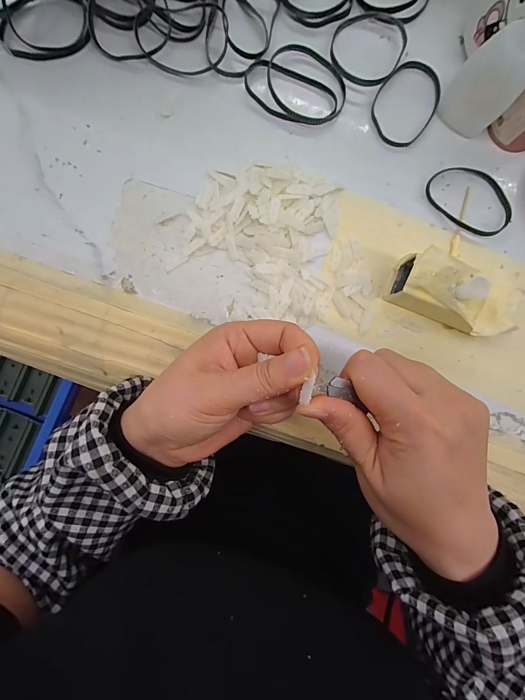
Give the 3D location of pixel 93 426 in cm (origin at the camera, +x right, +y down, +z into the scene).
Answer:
(-9.4, 4.3, 18.0)

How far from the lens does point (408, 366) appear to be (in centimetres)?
17.8

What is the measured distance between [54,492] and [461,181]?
0.364 m

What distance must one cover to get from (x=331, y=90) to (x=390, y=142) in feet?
0.202

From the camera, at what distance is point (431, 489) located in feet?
0.502

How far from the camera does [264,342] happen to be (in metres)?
0.191

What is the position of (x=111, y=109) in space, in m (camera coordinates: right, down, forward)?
(-0.115, -0.184, 0.248)

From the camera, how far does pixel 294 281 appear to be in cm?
24.9

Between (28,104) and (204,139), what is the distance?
0.443 feet

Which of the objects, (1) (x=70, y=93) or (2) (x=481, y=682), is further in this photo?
(1) (x=70, y=93)

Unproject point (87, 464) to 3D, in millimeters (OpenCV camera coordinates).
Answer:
(-94, 62, 174)

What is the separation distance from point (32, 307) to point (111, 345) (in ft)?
0.208

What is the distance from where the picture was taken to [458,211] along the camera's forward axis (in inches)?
10.24

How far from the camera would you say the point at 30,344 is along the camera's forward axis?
0.794 feet

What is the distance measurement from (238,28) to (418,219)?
0.202 metres

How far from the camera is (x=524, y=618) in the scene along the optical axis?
0.158 meters

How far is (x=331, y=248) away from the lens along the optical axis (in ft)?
0.835

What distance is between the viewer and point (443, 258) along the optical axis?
0.722 ft

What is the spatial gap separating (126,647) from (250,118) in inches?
16.13

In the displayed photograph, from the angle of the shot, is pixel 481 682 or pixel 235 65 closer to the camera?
pixel 481 682
